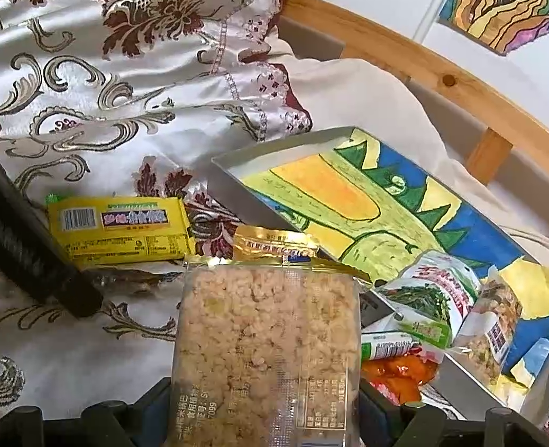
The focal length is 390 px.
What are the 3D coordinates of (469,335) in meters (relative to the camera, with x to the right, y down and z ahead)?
(0.151, 0.080, 0.269)

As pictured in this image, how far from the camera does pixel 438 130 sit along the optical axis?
561 millimetres

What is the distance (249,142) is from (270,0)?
303 millimetres

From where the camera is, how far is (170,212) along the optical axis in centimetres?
29.9

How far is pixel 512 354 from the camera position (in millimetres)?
300

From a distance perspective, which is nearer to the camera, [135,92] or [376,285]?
[376,285]

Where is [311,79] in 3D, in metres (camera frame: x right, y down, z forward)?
(0.050, -0.197, 0.512)

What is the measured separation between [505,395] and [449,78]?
1.466 ft

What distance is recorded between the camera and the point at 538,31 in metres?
0.466

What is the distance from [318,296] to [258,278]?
24 mm

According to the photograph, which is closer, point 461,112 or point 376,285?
point 376,285

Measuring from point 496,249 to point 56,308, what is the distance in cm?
44.8

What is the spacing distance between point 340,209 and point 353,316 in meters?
0.273

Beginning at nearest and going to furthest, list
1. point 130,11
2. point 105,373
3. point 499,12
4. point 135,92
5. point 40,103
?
point 105,373 < point 40,103 < point 130,11 < point 135,92 < point 499,12

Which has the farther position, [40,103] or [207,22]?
[207,22]

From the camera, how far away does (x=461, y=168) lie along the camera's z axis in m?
0.514

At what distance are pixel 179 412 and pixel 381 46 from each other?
605 mm

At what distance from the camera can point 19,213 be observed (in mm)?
93

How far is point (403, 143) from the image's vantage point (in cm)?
50.7

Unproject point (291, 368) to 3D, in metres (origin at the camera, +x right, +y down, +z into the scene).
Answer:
(0.006, 0.049, 0.128)

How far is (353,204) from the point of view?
422mm

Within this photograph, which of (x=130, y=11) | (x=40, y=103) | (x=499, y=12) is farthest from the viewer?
(x=499, y=12)

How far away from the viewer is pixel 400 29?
60.1 cm
